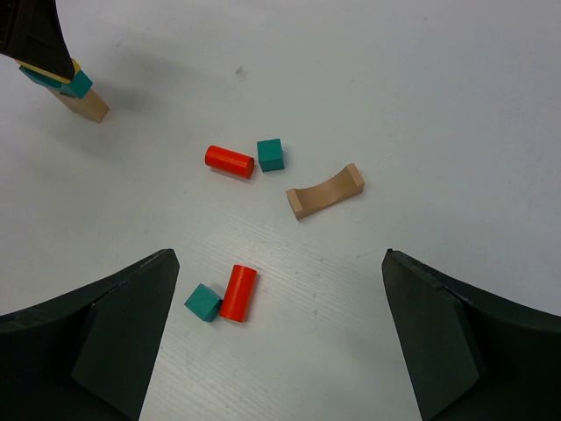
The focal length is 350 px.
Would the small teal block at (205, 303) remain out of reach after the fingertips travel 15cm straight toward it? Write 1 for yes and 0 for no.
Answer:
1
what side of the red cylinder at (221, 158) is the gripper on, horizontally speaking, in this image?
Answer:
Right
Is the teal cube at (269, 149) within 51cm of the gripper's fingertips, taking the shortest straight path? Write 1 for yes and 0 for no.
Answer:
1
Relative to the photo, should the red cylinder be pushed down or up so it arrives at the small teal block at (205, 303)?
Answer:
Down
